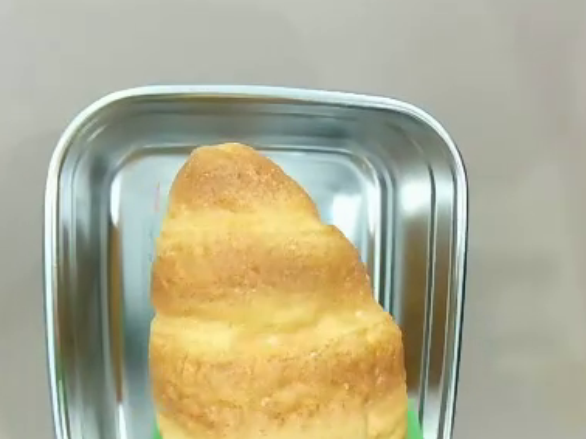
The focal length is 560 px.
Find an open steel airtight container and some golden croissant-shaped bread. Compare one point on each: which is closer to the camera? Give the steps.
Open steel airtight container: at (98, 137), depth: about 16.2 cm
Golden croissant-shaped bread: at (276, 356), depth: about 10.1 cm
Comparison: 10.1 < 16.2
Closer: golden croissant-shaped bread
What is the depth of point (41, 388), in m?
0.208
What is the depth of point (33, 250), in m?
0.201
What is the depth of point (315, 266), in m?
0.105
